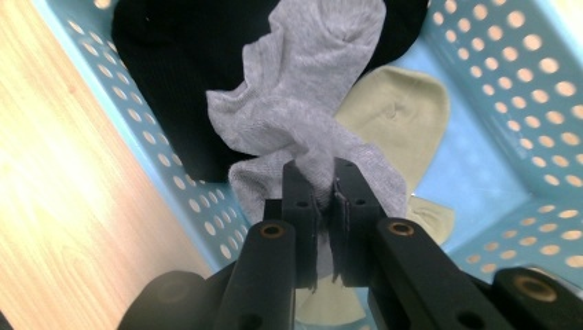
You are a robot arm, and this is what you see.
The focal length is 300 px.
The range from the camera to the surface at (118, 246) is 24 centimetres.
The 3D distance between the surface at (110, 255) and the surface at (40, 154) comes to 10 centimetres.
Of the pair the surface at (261, 230) and the surface at (208, 172), the one farther out is the surface at (208, 172).
From where the picture was taken, the surface at (110, 255) is about 24 centimetres away.
The depth of the surface at (40, 154) is 24 centimetres.
Seen from the camera, the surface at (439, 25) lies at a depth of 21 centimetres.
